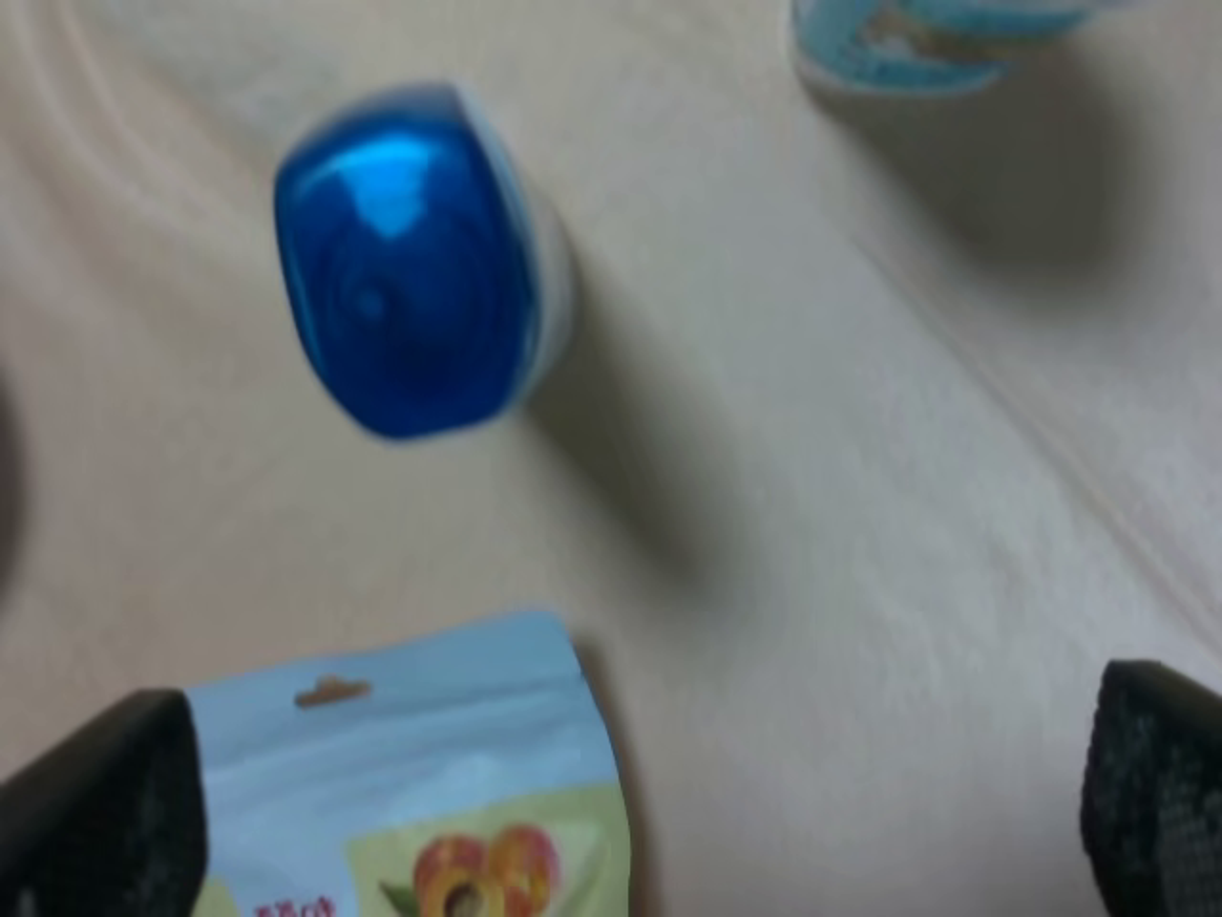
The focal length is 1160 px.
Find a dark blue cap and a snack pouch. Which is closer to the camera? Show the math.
Dark blue cap: pixel (401, 220), depth ≈ 15.5 cm
Snack pouch: pixel (426, 778), depth ≈ 32.4 cm
Depths: 15.5 < 32.4
Answer: dark blue cap
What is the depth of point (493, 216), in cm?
15.8
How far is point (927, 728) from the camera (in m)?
0.34
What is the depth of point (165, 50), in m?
0.31
